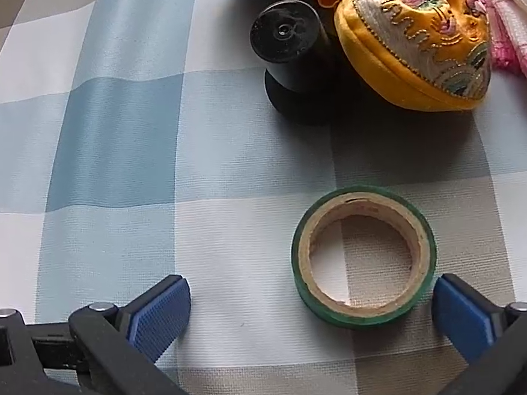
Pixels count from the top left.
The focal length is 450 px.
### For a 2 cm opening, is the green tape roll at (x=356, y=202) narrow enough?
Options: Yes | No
No

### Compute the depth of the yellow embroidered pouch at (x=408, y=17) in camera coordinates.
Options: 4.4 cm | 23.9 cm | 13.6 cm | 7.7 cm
13.6 cm

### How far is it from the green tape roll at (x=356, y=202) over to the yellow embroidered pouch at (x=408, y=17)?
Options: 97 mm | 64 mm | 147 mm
64 mm

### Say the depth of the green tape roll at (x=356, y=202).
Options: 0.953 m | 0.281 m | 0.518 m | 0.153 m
0.153 m

